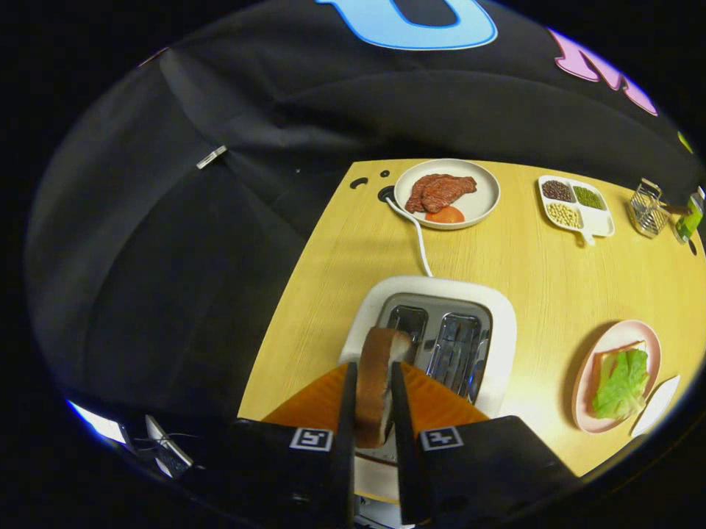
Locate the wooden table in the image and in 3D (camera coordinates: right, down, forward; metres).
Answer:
[533,257], at (0.284, -0.016, 0.305)

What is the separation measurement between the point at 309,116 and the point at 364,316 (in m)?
0.605

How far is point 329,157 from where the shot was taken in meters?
0.652

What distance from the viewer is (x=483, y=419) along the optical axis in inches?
2.60

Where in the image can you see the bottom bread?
[625,349]

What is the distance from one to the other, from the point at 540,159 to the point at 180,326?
3.485 feet

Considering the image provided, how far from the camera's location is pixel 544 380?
20.4 centimetres

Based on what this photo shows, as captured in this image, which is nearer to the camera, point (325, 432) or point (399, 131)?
point (325, 432)

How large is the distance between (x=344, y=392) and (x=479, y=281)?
0.294 m

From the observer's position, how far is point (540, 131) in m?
0.325

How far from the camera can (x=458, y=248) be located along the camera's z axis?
14.33 inches

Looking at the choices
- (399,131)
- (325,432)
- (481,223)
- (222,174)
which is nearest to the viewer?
(325,432)

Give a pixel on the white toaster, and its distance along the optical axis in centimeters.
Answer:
(489,308), 14.5 centimeters

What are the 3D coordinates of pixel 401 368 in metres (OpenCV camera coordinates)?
(0.026, 0.067, 0.122)

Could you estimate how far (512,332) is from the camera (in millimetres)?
129

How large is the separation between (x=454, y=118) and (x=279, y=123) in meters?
0.456

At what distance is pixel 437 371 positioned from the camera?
13.7 cm

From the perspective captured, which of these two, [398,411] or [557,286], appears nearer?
[398,411]

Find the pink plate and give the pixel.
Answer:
(588, 371)

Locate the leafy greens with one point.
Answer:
(621, 382)

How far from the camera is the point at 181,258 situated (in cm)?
53.2

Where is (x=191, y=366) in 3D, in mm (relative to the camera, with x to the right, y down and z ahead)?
(-496, 338, 537)
